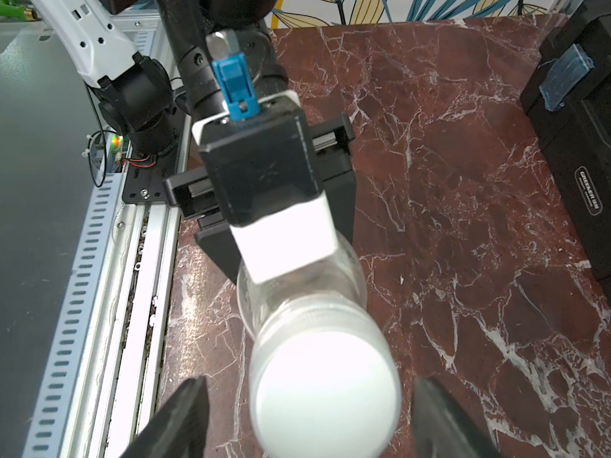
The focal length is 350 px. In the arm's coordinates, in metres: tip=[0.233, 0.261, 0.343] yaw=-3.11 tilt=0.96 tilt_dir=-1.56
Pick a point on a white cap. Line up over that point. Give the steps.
White cap: at (323, 373)
Going straight down, the gripper lands at: (308, 395)
Error right in the picture ~ 0.002 m
Error up in the picture ~ 0.004 m
Picture right, in the arm's axes = (cos(yaw), sin(yaw)) = (cos(-3.11), sin(-3.11)) = (-1.000, -0.032)
Picture up, in the arm's axes = (-sin(yaw), cos(yaw)) = (0.032, -1.000)
Move = error right * picture right + error up * picture up = 0.002 * (-1.000, -0.032) + 0.004 * (0.032, -1.000) = (-0.002, -0.004) m
Target = tip + move = (0.233, 0.261) + (-0.002, -0.004) = (0.231, 0.257) m
Length of the move = sqrt((-0.002)**2 + (-0.004)**2) = 0.004 m
Lined up already (within 0.02 m)? 0.004 < 0.02, so yes
